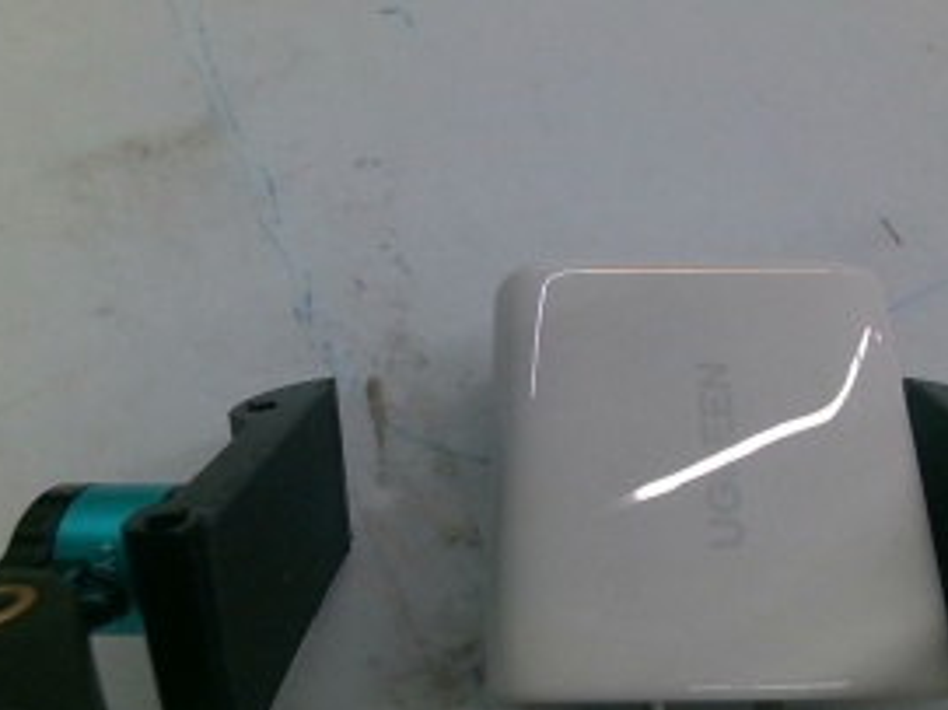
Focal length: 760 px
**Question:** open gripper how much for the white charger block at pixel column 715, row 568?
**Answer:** 4.1 cm

